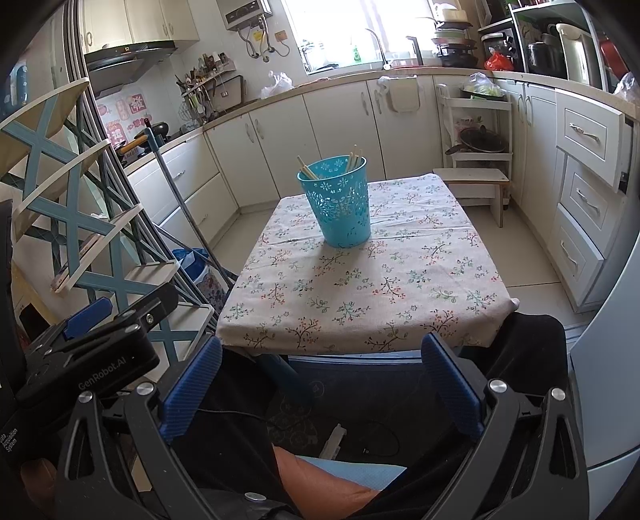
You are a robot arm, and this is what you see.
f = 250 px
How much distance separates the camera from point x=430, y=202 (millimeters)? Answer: about 554 mm
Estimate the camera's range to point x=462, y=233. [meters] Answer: about 0.441 m
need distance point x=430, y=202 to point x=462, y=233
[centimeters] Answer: about 14.7 cm
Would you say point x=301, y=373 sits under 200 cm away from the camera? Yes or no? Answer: yes
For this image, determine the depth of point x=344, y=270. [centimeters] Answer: about 45.7 cm
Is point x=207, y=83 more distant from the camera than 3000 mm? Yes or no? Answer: no
